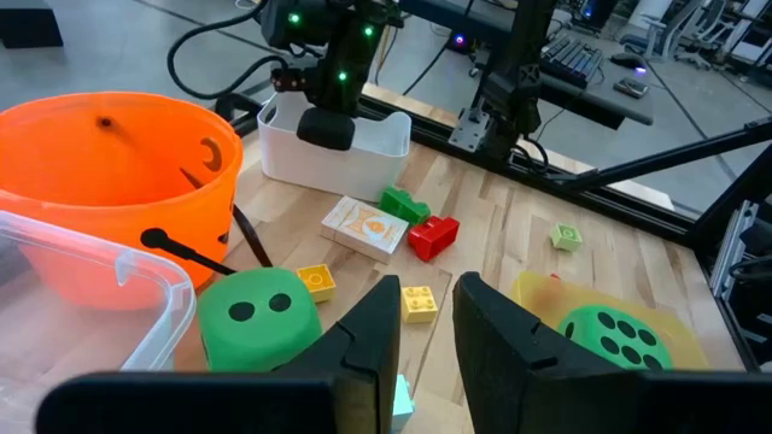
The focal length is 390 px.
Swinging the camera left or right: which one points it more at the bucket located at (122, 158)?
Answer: left
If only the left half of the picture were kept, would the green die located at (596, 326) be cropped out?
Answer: yes
